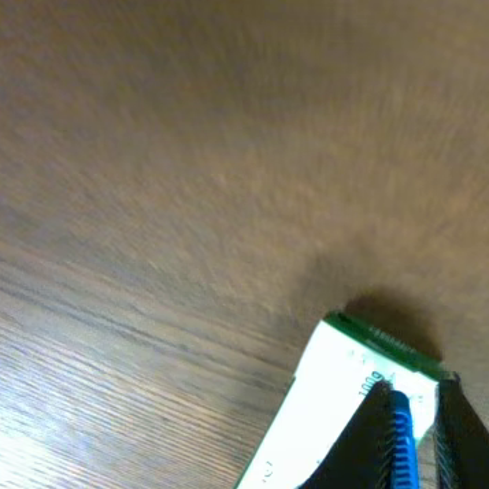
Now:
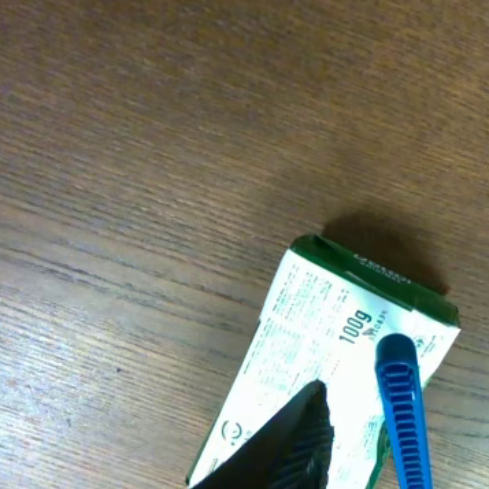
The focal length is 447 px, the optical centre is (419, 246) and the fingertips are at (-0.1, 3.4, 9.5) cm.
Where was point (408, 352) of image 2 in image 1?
[404, 404]
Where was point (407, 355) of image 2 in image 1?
[403, 406]
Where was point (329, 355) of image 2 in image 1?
[348, 407]
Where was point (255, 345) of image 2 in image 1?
[288, 399]
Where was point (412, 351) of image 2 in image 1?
[406, 403]
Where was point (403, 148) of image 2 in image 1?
[411, 246]
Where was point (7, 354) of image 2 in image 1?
[71, 402]
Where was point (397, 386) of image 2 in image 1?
[399, 432]
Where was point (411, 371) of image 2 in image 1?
[406, 420]
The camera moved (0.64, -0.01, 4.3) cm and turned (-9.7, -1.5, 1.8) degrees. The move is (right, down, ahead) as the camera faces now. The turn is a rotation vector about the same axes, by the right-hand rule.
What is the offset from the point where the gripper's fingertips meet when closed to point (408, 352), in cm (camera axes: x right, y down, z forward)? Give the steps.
Match in image 1: (404, 404)
Lens distortion: small
Without the rotation = (404, 404) rotated by (9.7, 1.5, -1.8) degrees = (420, 323)
Disparity in y = 323 - 352 = -29 px
Pixels from centre = 323 - 246 = 77 px
Depth = (focal length * move down - pixels from centre * move ahead) / disparity = (447 * (-0.01) - 77 * 4.3) / (-29) = (-4.47 - 331.1) / (-29) = -335.57 / (-29) = 11.6 cm
Right of the camera = (x - centre x) * depth / focal length = (408 - 419) * 11.6 / 447 = -0.3 cm
Down from the camera = (y - centre y) * depth / focal length = (352 - 246) * 11.6 / 447 = 2.8 cm
Offset = (right, down, depth) - fingertips = (-0.3, 2.8, 11.6) - (-0.1, 3.4, 9.5) = (-0.2, -0.6, 2.1) cm
Would the fingertips close on that exact spot? no
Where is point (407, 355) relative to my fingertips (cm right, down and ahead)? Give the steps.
Match in image 1: (403, 406)
Lens distortion: small
Without the rotation = (403, 406) rotated by (9.7, 1.5, -1.8) degrees = (419, 325)
Disparity in y = 325 - 355 = -30 px
Pixels from centre = 325 - 246 = 79 px
Depth = (focal length * move down - pixels from centre * move ahead) / disparity = (447 * (-0.01) - 79 * 4.3) / (-30) = (-4.47 - 339.7) / (-30) = -344.17 / (-30) = 11.5 cm
Right of the camera = (x - centre x) * depth / focal length = (407 - 419) * 11.5 / 447 = -0.3 cm
Down from the camera = (y - centre y) * depth / focal length = (355 - 246) * 11.5 / 447 = 2.8 cm
Offset = (right, down, depth) - fingertips = (-0.3, 2.8, 11.5) - (-0.1, 3.4, 9.5) = (-0.2, -0.6, 2.0) cm
Would the fingertips close on that exact spot? no
